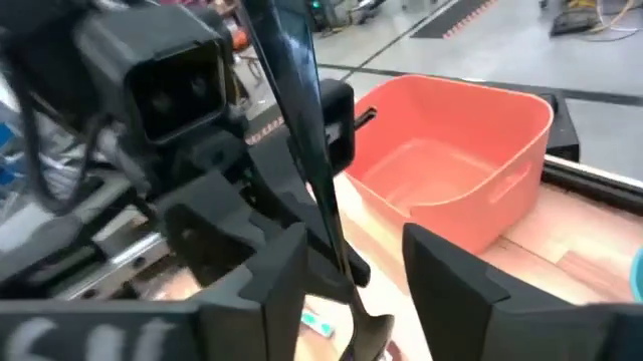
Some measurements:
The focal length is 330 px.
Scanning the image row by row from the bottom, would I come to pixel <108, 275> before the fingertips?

yes

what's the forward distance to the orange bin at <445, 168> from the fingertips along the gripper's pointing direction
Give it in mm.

roughly 370 millimeters

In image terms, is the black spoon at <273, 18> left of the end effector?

yes

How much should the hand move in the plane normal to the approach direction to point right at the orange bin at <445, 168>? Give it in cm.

right: 17.0 centimeters and down: 9.7 centimeters

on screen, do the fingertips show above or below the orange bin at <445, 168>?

below

